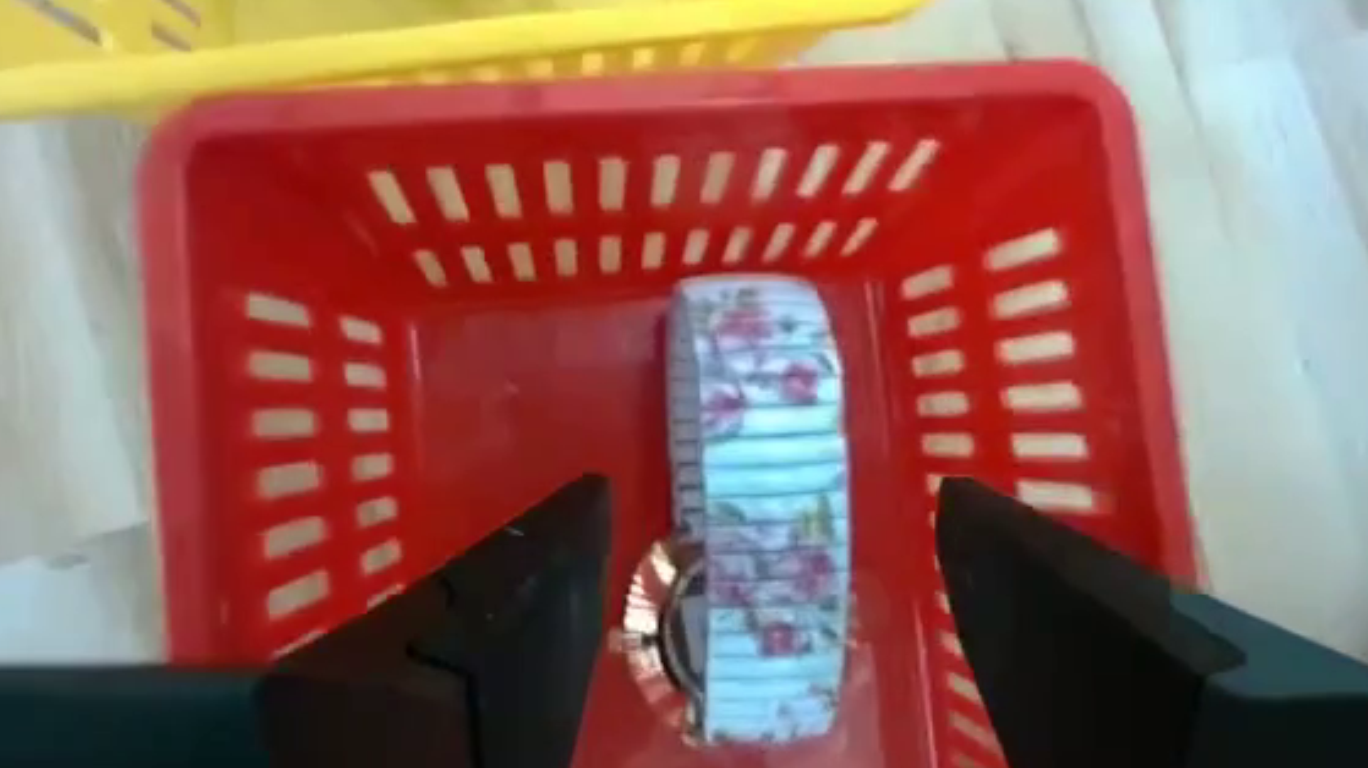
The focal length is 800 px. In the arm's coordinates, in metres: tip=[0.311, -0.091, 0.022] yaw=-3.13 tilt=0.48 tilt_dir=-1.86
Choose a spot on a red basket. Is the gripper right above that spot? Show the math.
Red basket: pixel (260, 395)
Where the gripper would land: (779, 507)
Error right in the picture ≈ -0.064 m
Error up in the picture ≈ 0.014 m
Picture right, in the arm's axes = (cos(yaw), sin(yaw)) = (cos(-3.13), sin(-3.13)) = (-1.000, -0.012)
Picture up, in the arm's axes = (-sin(yaw), cos(yaw)) = (0.012, -1.000)
Move = error right × picture right + error up × picture up = -0.064 × (-1.000, -0.012) + 0.014 × (0.012, -1.000) = (0.064, -0.013) m
Goal = tip + move = (0.311, -0.091) + (0.064, -0.013) = (0.375, -0.104) m
Length of the move = √(0.064² + (-0.013)²) = 0.065 m
Lined up (within 0.02 m)? 0.065 ≥ 0.02, so no
